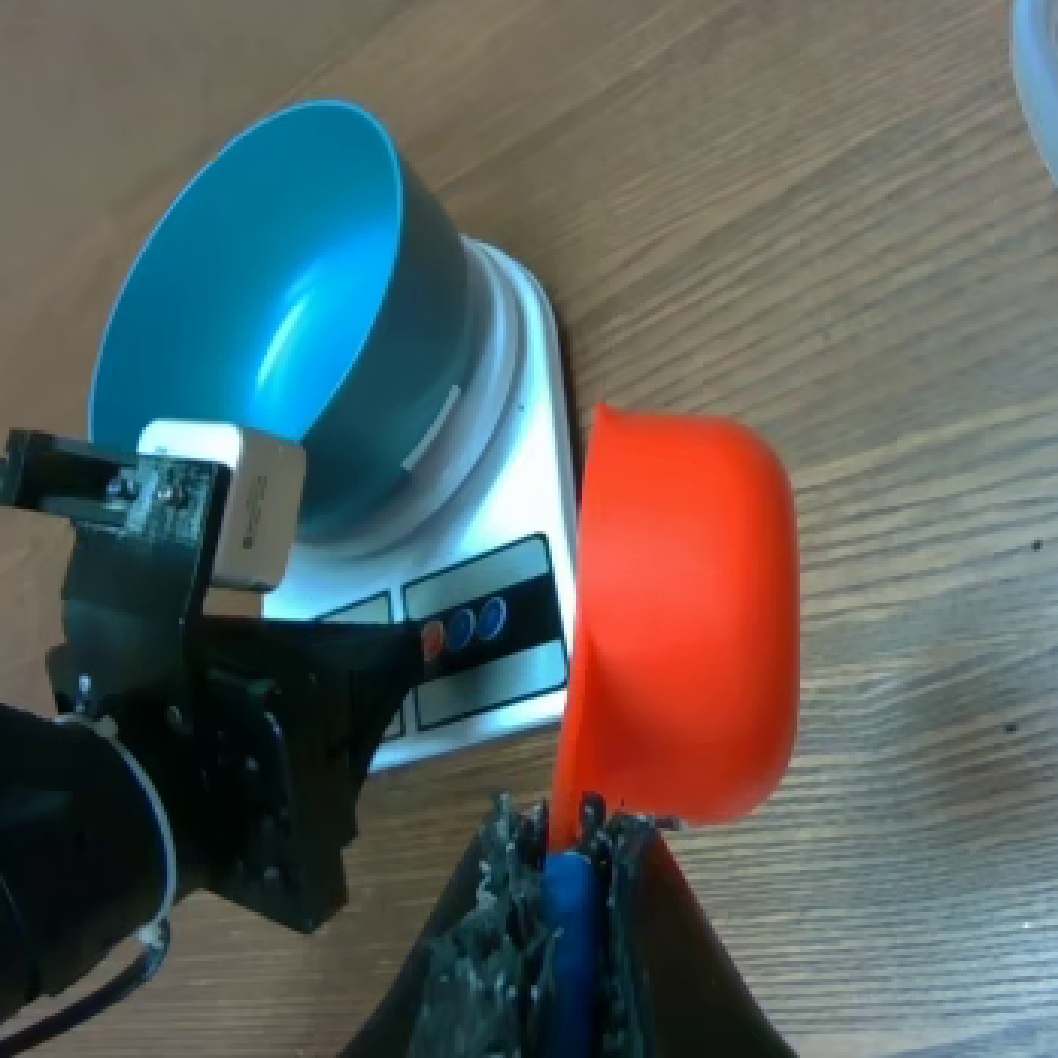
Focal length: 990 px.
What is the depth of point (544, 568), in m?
0.343
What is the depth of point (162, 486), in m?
0.246
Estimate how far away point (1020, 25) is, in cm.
24.6
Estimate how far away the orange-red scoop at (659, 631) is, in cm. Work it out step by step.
Actual span ≈ 2.9 cm
Opposite edges: (577, 624), (797, 645)
Apparent span = sqrt((797 - 577)^2 + (645 - 624)^2) = 221 px
Depth = focal length * actual span / apparent span = 990 * 2.9 / 221 = 13.0 cm
